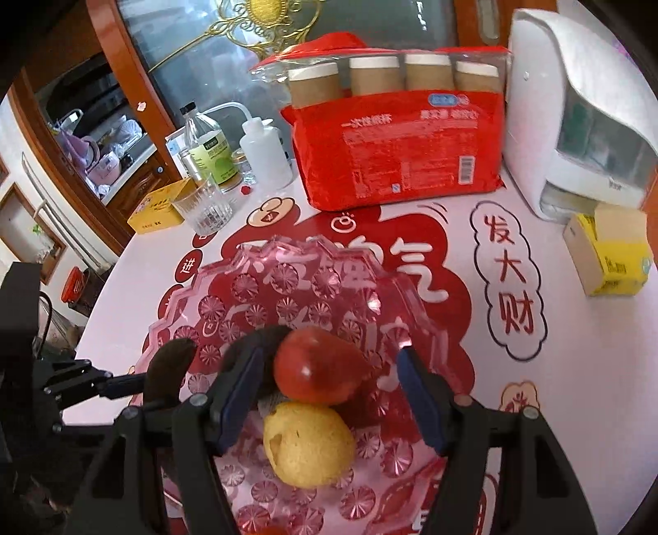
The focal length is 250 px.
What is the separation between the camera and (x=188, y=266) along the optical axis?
1.153ft

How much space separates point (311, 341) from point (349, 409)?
0.226ft

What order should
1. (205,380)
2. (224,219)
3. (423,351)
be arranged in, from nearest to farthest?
1. (423,351)
2. (205,380)
3. (224,219)

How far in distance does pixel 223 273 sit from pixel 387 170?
22.0 centimetres

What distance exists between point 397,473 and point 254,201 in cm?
42.0

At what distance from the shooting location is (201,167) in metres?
0.389

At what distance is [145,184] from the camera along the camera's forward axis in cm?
107.5

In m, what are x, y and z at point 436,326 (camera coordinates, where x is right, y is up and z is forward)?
(0.071, -0.029, 0.155)

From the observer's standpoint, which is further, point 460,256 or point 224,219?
point 224,219

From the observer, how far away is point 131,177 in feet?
3.169

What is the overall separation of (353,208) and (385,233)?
0.218 feet

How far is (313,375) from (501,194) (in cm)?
35.5

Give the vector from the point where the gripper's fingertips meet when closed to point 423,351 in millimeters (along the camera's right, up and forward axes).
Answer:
(62, -9, 28)

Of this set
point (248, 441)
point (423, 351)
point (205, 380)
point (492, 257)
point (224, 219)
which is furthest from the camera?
point (224, 219)

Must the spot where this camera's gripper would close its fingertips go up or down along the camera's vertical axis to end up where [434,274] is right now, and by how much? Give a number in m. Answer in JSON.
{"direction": "up", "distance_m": 0.046}

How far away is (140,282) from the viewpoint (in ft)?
1.208

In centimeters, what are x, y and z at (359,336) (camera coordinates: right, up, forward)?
(2.5, -4.5, 20.9)

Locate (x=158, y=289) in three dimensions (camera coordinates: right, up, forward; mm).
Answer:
(-280, -9, 343)

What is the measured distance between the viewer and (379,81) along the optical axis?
0.199m

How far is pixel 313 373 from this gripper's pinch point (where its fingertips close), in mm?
44

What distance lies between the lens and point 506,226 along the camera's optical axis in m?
0.263

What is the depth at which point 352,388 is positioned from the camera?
172 mm

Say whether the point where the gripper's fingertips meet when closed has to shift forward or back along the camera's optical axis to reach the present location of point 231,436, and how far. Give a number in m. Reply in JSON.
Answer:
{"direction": "back", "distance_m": 0.059}

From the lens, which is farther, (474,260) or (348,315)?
(474,260)

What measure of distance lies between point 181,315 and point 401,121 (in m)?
0.310

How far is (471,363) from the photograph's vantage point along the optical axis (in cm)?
19.5

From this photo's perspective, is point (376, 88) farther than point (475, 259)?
No
